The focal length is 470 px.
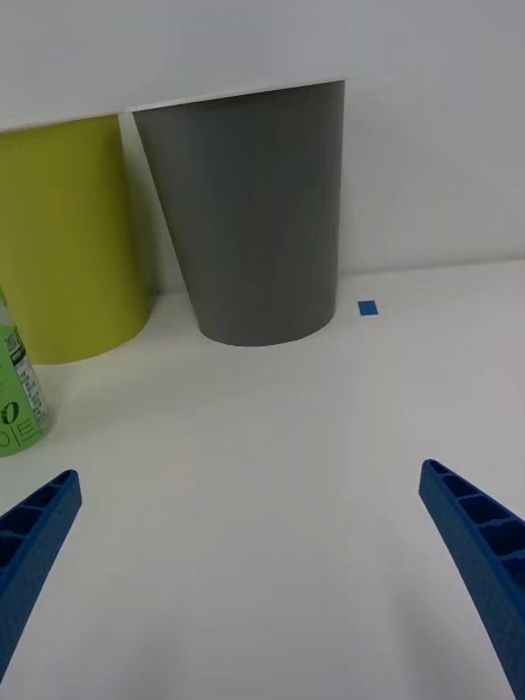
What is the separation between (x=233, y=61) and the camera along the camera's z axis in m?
0.498

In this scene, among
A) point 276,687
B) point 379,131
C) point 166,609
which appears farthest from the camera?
point 379,131

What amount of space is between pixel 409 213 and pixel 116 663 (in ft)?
1.784

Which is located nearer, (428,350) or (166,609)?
(166,609)

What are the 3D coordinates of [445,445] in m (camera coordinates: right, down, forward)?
(0.124, 0.065, 0.323)

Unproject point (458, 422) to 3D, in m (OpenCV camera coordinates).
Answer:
(0.141, 0.052, 0.343)

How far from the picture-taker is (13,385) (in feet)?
1.131

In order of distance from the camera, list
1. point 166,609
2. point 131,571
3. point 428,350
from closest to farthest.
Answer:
point 166,609
point 131,571
point 428,350

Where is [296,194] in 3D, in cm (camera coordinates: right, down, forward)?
(2.9, -13.3, 40.1)

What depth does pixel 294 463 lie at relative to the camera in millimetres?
325

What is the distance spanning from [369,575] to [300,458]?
0.319 ft

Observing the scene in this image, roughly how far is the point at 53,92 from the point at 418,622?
0.599m

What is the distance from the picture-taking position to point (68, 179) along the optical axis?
0.407m

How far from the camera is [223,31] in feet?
1.588

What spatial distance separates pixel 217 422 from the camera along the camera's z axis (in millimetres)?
373

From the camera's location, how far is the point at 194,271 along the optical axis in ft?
1.501

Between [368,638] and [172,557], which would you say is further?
[172,557]

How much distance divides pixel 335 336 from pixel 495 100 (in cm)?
32.2

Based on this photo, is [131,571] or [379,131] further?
[379,131]

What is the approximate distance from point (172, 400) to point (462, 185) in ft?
1.409

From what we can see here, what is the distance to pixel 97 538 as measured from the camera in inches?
11.18

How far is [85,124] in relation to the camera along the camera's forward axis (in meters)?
0.401

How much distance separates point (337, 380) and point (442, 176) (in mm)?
317
